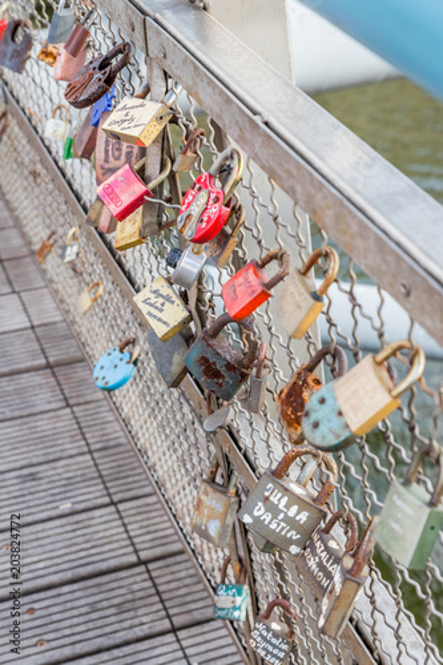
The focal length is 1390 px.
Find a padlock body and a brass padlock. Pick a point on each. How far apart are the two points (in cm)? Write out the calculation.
Padlock body: at (281, 512), depth ≈ 90.7 cm
Brass padlock: at (346, 585), depth ≈ 86.1 cm
Gap in the image plane ≈ 5.5 cm
Depth gap = 90.7 − 86.1 = 4.6 cm
Straight-line distance = √(gap in the image plane² + depth gap²) = √(5.5² + 4.6²) = 7.2 cm
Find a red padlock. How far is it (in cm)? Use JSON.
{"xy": [210, 198], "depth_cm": 90.6}
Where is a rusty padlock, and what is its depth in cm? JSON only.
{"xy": [305, 389], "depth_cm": 86.1}
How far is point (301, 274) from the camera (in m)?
0.815
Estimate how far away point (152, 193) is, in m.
1.012
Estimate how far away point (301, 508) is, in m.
0.902
